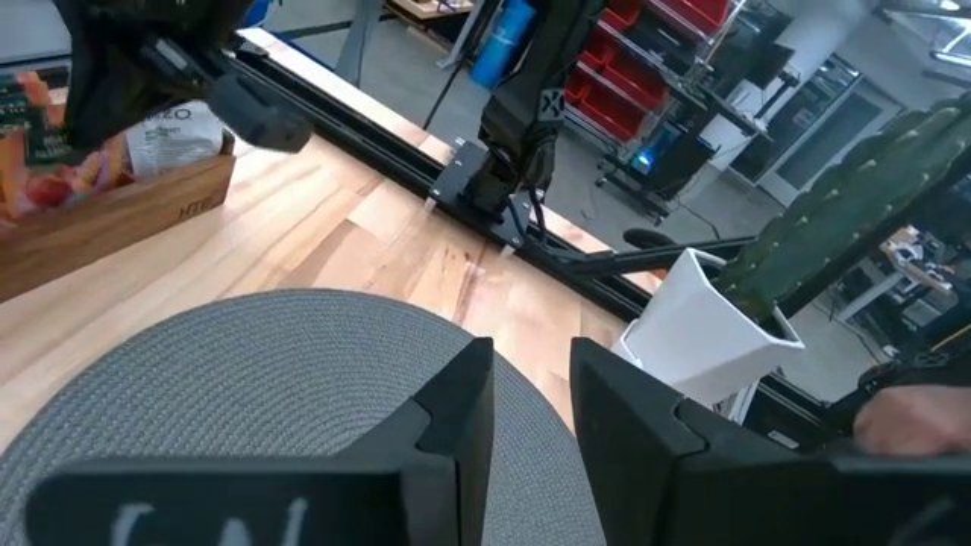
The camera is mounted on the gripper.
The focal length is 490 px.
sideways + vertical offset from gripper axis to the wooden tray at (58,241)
left 258 mm, down 20 mm
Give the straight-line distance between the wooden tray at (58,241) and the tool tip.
approx. 310 mm
